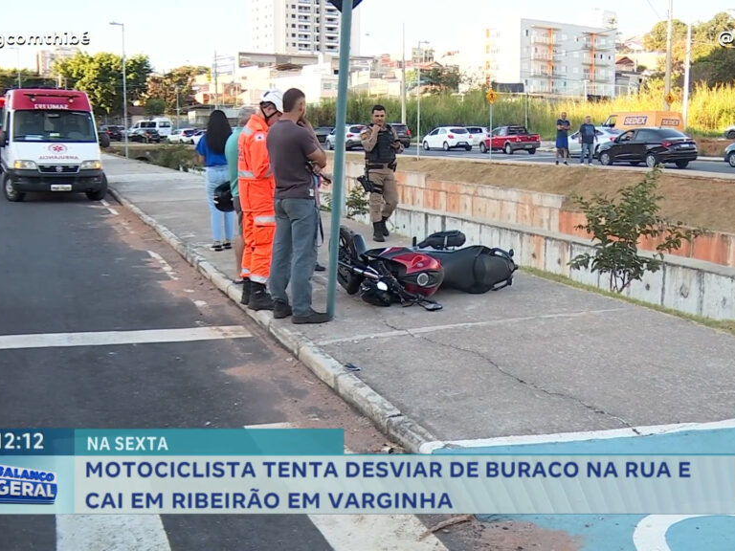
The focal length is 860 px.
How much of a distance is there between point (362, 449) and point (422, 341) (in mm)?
2016

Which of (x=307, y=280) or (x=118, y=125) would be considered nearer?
(x=307, y=280)

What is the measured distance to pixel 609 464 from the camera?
4426 mm

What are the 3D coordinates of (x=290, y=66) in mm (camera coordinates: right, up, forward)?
(-2681, 7296, 30052)

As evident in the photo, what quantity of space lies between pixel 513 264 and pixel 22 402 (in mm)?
5080

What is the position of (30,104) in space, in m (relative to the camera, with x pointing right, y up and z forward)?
(-7.66, 3.89, 19.85)

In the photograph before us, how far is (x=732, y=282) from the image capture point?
9524mm

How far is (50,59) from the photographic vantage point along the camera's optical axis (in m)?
66.4

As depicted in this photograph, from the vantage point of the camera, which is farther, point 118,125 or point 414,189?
point 118,125

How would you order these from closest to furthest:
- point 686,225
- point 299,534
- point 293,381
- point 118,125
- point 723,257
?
1. point 299,534
2. point 293,381
3. point 723,257
4. point 686,225
5. point 118,125

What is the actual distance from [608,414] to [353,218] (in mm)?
11564

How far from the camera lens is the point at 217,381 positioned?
647 centimetres

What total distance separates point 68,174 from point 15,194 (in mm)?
1443

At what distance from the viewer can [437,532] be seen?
414cm

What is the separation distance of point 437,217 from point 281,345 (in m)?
8.77

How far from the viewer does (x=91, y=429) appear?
549 cm

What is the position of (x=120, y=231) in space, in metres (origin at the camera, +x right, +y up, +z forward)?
(-4.39, 0.79, 15.45)

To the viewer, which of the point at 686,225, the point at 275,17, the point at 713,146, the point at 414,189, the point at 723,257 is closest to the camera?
the point at 275,17

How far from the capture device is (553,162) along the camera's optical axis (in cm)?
3405

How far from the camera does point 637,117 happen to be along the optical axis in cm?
4137

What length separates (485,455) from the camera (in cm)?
464

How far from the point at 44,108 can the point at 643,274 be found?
47.9 feet

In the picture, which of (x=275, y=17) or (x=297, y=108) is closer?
(x=297, y=108)
